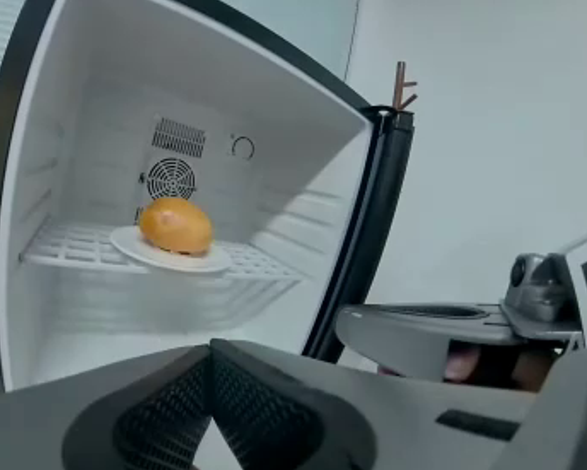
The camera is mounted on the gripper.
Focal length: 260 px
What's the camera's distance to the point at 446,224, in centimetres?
93.5 centimetres
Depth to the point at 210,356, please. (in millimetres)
98 millimetres
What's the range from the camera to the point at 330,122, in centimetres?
34.5 centimetres
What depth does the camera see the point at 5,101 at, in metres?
0.084 metres
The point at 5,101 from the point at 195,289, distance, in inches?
16.9 inches
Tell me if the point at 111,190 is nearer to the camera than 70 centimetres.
yes
